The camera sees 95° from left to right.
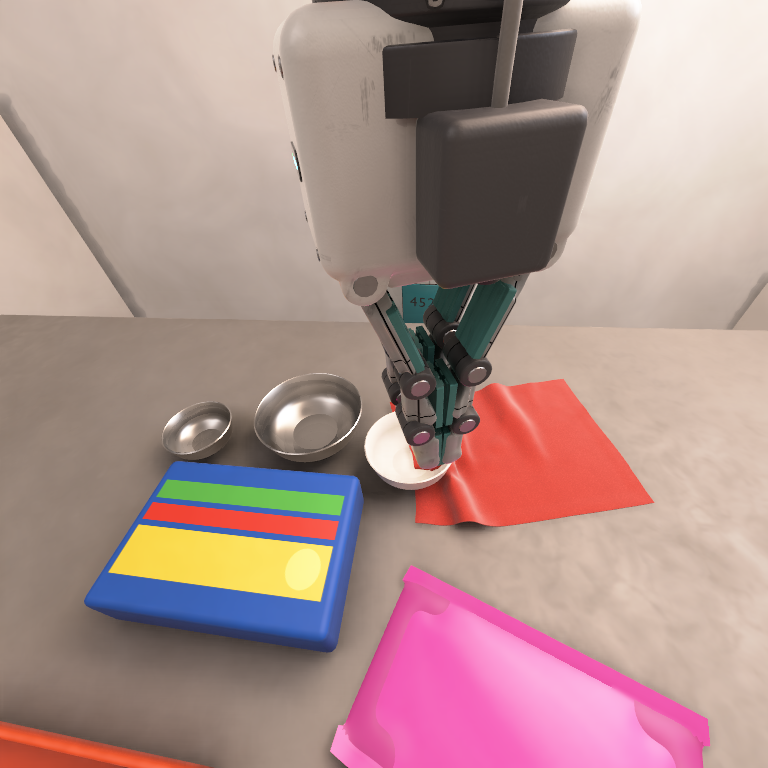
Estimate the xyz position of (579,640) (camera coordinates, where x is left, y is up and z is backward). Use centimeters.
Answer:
(-18.3, -24.1, -33.0)

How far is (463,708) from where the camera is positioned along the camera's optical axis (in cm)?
29.4

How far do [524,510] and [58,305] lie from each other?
204.5 centimetres

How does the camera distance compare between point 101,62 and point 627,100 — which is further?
point 101,62

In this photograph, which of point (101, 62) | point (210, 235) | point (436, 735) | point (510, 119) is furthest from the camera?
point (210, 235)

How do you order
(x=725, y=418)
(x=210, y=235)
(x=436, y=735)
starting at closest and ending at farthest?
(x=436, y=735)
(x=725, y=418)
(x=210, y=235)

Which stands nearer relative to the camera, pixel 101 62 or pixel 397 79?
pixel 397 79

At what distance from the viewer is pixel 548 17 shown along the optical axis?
7.6cm

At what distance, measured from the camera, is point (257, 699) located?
12.44 inches

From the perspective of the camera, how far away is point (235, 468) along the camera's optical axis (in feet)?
1.386

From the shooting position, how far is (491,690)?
0.985 ft

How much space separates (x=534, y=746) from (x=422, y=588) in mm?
139

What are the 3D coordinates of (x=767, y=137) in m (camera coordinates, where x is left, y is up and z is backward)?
(-1.226, 0.788, -1.126)

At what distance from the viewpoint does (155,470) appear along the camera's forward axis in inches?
19.69

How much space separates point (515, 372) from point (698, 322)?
1587 millimetres

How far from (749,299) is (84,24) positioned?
2.682 metres

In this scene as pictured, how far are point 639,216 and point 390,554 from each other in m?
1.571

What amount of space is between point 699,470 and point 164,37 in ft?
5.947

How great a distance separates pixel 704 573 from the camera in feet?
1.190

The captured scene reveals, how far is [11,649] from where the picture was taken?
356 millimetres

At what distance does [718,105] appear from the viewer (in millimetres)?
1089

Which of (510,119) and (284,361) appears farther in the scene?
(284,361)

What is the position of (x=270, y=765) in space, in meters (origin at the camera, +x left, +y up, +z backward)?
(0.092, -0.310, -0.286)
